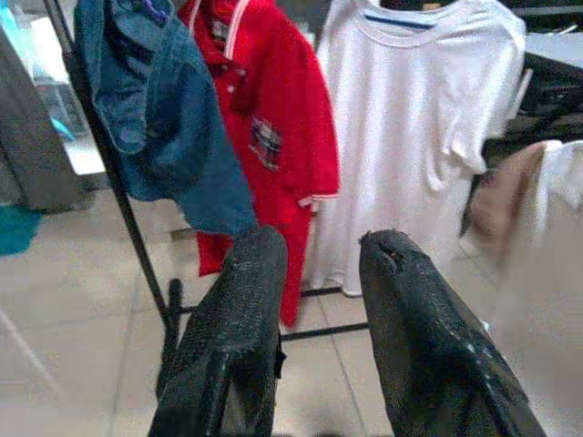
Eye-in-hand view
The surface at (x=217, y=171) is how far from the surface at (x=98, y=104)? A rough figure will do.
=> roughly 20 centimeters
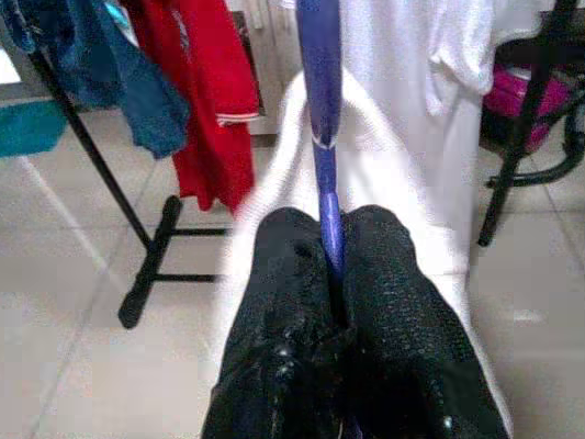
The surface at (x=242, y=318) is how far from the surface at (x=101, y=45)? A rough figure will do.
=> roughly 61 centimeters
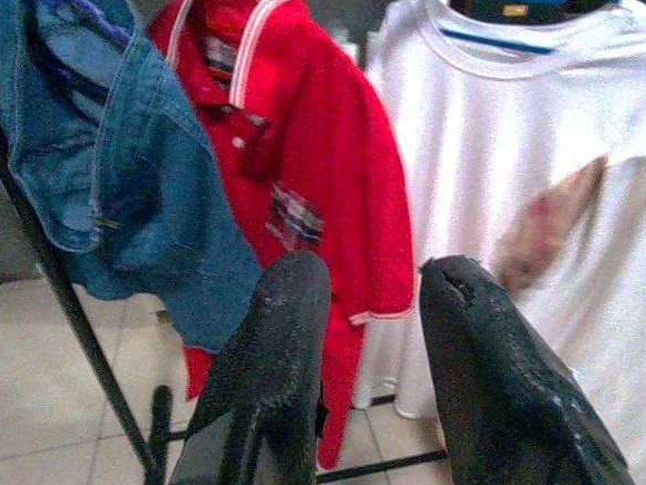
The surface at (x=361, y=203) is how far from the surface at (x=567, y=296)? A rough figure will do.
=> roughly 20 centimeters
